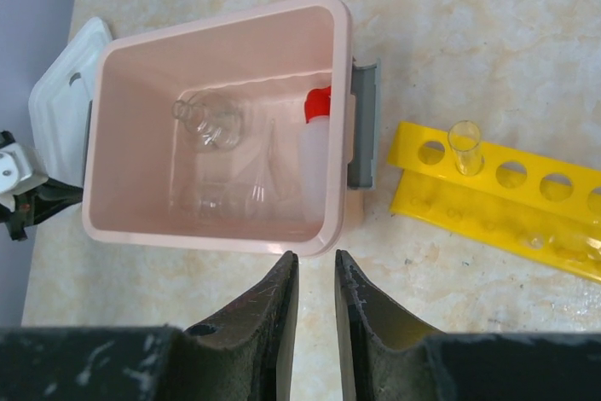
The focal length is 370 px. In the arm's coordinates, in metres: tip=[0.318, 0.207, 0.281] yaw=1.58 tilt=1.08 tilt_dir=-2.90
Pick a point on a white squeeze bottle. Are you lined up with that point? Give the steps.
White squeeze bottle: at (314, 132)
Where the gripper would land, going straight down: (418, 264)
Error right in the picture ≈ -0.096 m
Error up in the picture ≈ 0.138 m
Picture right, in the arm's axes = (cos(yaw), sin(yaw)) = (cos(1.58), sin(1.58)) = (-0.009, 1.000)
Picture up, in the arm's axes = (-sin(yaw), cos(yaw)) = (-1.000, -0.009)
Move = error right × picture right + error up × picture up = -0.096 × (-0.009, 1.000) + 0.138 × (-1.000, -0.009) = (-0.137, -0.097) m
Target = tip + move = (0.318, 0.207) + (-0.137, -0.097) = (0.181, 0.110) m
Length of the move = √((-0.137)² + (-0.097)²) = 0.168 m
Lined up (within 0.02 m)? 0.168 ≥ 0.02, so no
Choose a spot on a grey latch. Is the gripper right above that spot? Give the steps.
Grey latch: at (365, 74)
Where the gripper would land, going straight down: (418, 264)
Error right in the picture ≈ -0.016 m
Error up in the picture ≈ 0.147 m
Picture right, in the arm's axes = (cos(yaw), sin(yaw)) = (cos(1.58), sin(1.58)) = (-0.009, 1.000)
Picture up, in the arm's axes = (-sin(yaw), cos(yaw)) = (-1.000, -0.009)
Move = error right × picture right + error up × picture up = -0.016 × (-0.009, 1.000) + 0.147 × (-1.000, -0.009) = (-0.147, -0.017) m
Target = tip + move = (0.318, 0.207) + (-0.147, -0.017) = (0.171, 0.190) m
Length of the move = √((-0.147)² + (-0.017)²) = 0.148 m
Lined up (within 0.02 m)? 0.148 ≥ 0.02, so no
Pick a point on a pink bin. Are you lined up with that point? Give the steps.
Pink bin: at (269, 51)
Where the gripper would land, going straight down: (418, 264)
Error right in the picture ≈ -0.126 m
Error up in the picture ≈ 0.212 m
Picture right, in the arm's axes = (cos(yaw), sin(yaw)) = (cos(1.58), sin(1.58)) = (-0.009, 1.000)
Picture up, in the arm's axes = (-sin(yaw), cos(yaw)) = (-1.000, -0.009)
Move = error right × picture right + error up × picture up = -0.126 × (-0.009, 1.000) + 0.212 × (-1.000, -0.009) = (-0.211, -0.128) m
Target = tip + move = (0.318, 0.207) + (-0.211, -0.128) = (0.107, 0.079) m
Length of the move = √((-0.211)² + (-0.128)²) = 0.247 m
Lined up (within 0.02 m)? 0.247 ≥ 0.02, so no
